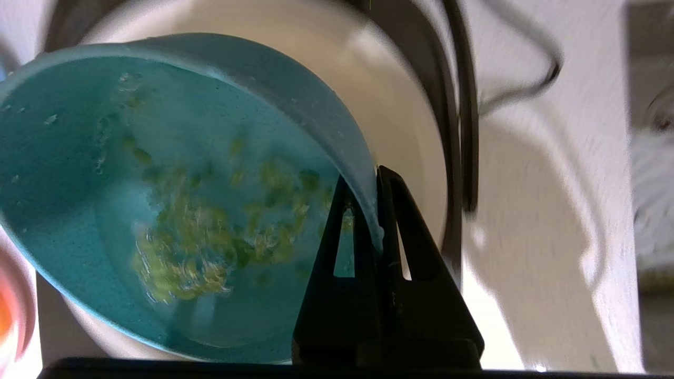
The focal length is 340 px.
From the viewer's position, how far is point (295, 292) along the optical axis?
0.155 metres

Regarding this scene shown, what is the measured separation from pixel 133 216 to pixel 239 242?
48 mm

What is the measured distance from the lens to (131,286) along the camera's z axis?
150 millimetres

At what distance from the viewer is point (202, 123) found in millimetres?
138

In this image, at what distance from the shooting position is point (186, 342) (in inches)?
6.00

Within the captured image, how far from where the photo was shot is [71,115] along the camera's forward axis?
0.116m

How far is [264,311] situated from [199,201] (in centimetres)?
5.8

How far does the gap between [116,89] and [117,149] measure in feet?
0.094

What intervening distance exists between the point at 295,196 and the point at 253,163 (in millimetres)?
23

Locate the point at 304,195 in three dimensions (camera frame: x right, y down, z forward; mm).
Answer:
(-15, 2, 152)

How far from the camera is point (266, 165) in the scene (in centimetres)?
14.9

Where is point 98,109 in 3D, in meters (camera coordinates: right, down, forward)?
(-0.087, -0.029, 0.121)

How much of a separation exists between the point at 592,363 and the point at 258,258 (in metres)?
0.344

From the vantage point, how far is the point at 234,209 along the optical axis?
153 millimetres

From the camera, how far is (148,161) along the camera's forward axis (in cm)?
14.3

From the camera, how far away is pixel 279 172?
15.0cm

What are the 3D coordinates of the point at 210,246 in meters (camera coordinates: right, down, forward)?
(-0.058, 0.025, 0.153)

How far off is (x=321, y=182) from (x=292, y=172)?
0.045 feet
